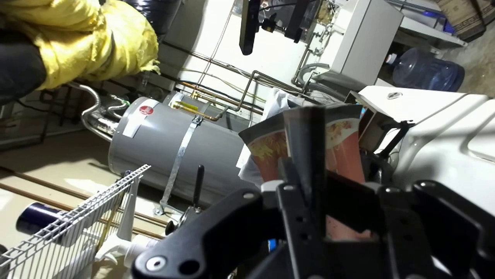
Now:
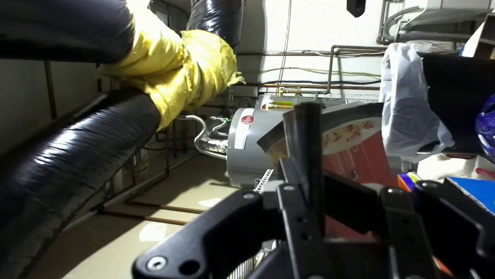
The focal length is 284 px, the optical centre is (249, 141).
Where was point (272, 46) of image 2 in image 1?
[201, 49]
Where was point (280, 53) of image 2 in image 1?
[206, 59]
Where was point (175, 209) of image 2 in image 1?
[32, 180]
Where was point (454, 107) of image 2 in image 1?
hidden
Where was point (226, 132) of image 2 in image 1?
[121, 116]
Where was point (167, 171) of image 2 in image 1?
[42, 137]
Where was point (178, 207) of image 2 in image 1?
[38, 178]
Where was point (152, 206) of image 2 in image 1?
[4, 171]
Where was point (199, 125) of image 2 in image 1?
[94, 99]
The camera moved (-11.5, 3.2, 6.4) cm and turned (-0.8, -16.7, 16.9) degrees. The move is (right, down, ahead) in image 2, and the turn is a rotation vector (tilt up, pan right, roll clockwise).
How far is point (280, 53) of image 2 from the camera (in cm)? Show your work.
Same point in image 1: (206, 59)
Lens distortion: small
Corrected for the turn = (206, 59) rotated by (0.8, 16.7, -16.9) degrees = (266, 60)
Parallax in x = 266 - 280 = -14 px
Pixels from centre = 266 - 249 = 17 px
Depth = (focal length * move right - pixels from centre * move ahead) / parallax = (284 * (-11.5) - 17 * 6.4) / (-14) = (-3266 - 108.8) / (-14) = -3374.8 / (-14) = 241.1 cm
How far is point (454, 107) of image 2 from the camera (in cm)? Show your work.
Same point in image 1: hidden, so can't triangulate
Depth by eye ≈ 69.8 cm
